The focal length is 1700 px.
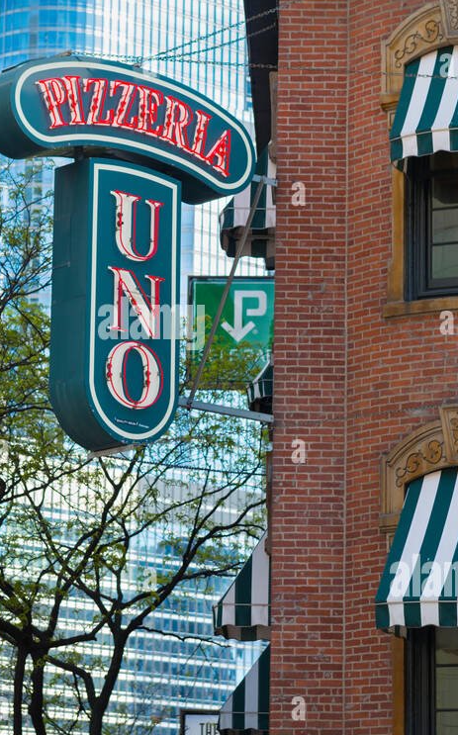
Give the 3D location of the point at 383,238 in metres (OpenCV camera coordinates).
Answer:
(1.63, -1.36, 18.14)

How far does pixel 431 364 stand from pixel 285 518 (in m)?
2.22

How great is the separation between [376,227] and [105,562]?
1315cm

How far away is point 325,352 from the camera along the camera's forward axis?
60.0 ft

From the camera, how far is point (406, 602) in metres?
16.0

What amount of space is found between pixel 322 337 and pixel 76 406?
2777 millimetres

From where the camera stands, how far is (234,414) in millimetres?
19085

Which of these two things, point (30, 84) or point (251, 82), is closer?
point (30, 84)

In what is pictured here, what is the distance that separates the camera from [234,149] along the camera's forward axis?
1943 centimetres

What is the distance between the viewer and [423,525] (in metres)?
16.7

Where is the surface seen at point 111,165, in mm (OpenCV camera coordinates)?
(-1279, -2193, 18448)

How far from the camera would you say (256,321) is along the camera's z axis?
20647 mm

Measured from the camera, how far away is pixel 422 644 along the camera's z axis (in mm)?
17103

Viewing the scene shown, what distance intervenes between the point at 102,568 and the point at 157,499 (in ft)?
7.33

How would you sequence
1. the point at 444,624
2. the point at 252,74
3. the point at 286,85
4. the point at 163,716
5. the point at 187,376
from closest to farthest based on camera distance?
the point at 444,624
the point at 286,85
the point at 252,74
the point at 187,376
the point at 163,716

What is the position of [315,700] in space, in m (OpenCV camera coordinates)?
(0.87, 3.40, 17.38)

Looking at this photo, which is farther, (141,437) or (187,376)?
(187,376)

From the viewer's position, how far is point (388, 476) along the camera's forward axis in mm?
17435

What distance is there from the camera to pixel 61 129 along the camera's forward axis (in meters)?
18.1

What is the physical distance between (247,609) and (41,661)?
1083 cm

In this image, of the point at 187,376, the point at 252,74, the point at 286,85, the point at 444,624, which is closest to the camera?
the point at 444,624

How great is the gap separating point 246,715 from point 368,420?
11.7 ft
